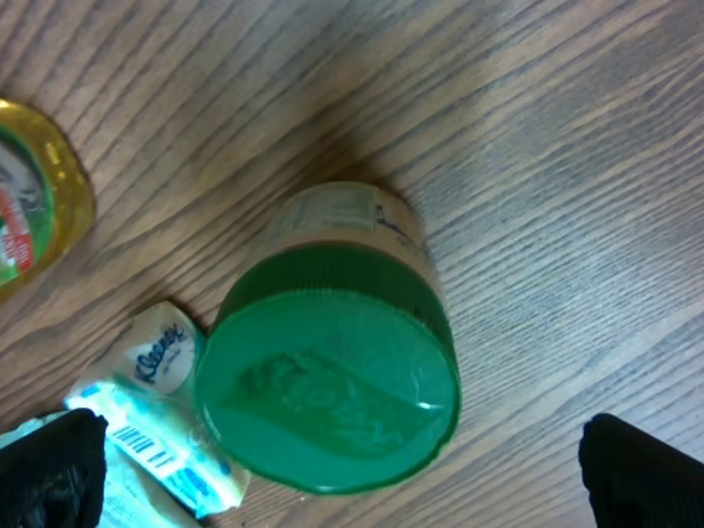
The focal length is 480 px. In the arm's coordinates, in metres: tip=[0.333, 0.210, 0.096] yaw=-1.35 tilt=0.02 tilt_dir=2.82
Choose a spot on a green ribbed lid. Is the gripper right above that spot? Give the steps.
Green ribbed lid: pixel (327, 383)
Spot straight below the gripper: (355, 372)
Gap right in the image ≈ -0.007 m
Gap up in the image ≈ -0.004 m
Image right, in the arm's axes = (cos(yaw), sin(yaw)) = (cos(-1.35), sin(-1.35)) = (0.219, -0.976)
Image up, in the arm's axes = (-sin(yaw), cos(yaw)) = (0.976, 0.219)
Move = gap right × image right + gap up × image up = -0.007 × (0.219, -0.976) + (-0.004) × (0.976, 0.219) = (-0.005, 0.006) m
Goal = tip + move = (0.333, 0.210) + (-0.005, 0.006) = (0.328, 0.216) m
Length of the move = √((-0.005)² + 0.006²) = 0.008 m
Lined up (within 0.02 m)? 0.008 < 0.02, so yes
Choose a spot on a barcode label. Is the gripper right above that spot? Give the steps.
Barcode label: pixel (143, 446)
Spot straight below the gripper: (355, 372)
Gap right in the image ≈ -0.078 m
Gap up in the image ≈ -0.065 m
Image right, in the arm's axes = (cos(yaw), sin(yaw)) = (cos(-1.35), sin(-1.35)) = (0.219, -0.976)
Image up, in the arm's axes = (-sin(yaw), cos(yaw)) = (0.976, 0.219)
Move = gap right × image right + gap up × image up = -0.078 × (0.219, -0.976) + (-0.065) × (0.976, 0.219) = (-0.081, 0.062) m
Goal = tip + move = (0.333, 0.210) + (-0.081, 0.062) = (0.252, 0.272) m
Length of the move = √((-0.081)² + 0.062²) = 0.102 m
Lined up (within 0.02 m)? 0.102 ≥ 0.02, so no
